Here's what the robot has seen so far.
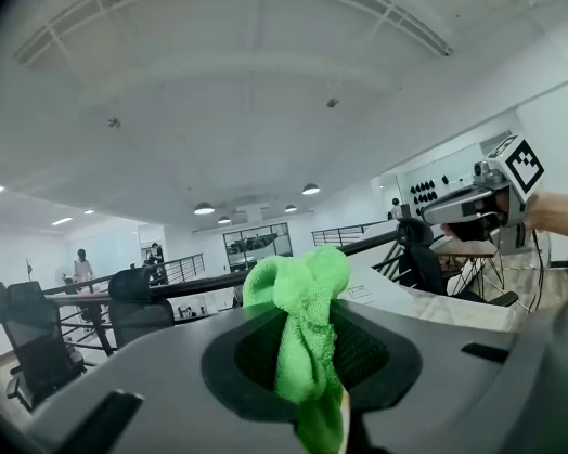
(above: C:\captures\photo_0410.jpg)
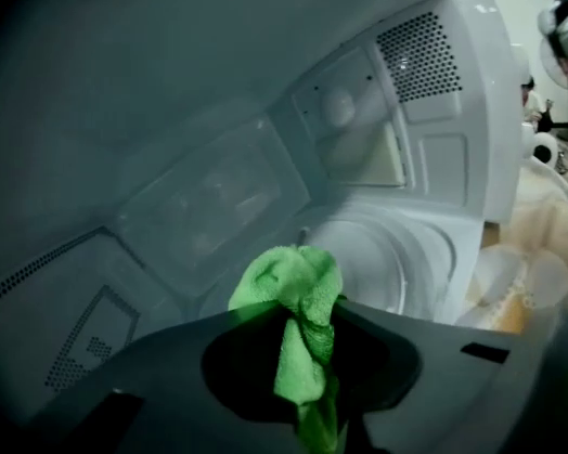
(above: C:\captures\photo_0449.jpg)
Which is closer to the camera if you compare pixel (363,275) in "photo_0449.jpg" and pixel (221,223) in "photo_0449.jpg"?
pixel (363,275) in "photo_0449.jpg"
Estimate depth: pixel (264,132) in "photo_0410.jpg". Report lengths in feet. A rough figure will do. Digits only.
11
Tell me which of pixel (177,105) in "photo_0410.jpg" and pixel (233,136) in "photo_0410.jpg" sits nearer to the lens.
pixel (177,105) in "photo_0410.jpg"
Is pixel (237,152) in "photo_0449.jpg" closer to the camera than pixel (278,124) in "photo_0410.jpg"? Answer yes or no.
yes
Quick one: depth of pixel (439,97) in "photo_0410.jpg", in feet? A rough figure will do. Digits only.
5
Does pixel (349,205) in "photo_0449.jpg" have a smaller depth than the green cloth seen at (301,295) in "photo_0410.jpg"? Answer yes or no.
no
